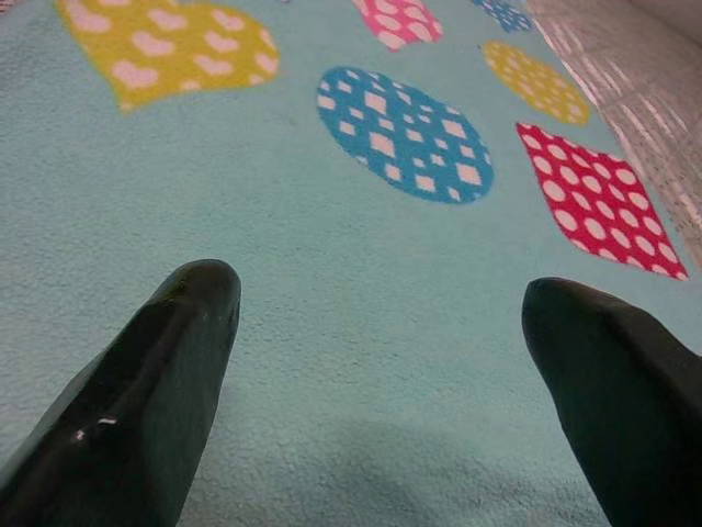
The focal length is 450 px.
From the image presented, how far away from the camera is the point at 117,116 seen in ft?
0.622

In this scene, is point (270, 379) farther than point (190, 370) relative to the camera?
Yes

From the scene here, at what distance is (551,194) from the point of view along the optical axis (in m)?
0.326

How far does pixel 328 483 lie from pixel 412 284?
0.096 metres

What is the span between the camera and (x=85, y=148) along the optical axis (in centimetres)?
17.2

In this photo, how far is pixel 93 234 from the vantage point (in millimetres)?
151

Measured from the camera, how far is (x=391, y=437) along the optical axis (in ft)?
0.503

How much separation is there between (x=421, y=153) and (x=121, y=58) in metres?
0.171

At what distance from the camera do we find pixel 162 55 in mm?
227

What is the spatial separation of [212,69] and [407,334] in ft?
0.571

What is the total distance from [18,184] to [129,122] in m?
0.056

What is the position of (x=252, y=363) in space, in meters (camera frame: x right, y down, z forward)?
(-0.034, 0.033, 0.145)

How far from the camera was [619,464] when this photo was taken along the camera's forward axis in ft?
0.229

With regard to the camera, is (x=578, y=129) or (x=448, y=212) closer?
(x=448, y=212)

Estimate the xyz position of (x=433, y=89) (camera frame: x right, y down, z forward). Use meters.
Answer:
(0.060, -0.134, 0.348)

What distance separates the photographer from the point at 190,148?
19.7 centimetres

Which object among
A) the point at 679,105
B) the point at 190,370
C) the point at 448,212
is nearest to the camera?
the point at 190,370

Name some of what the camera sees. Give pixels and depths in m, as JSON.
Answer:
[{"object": "teal cloth", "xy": [361, 230], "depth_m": 0.213}]
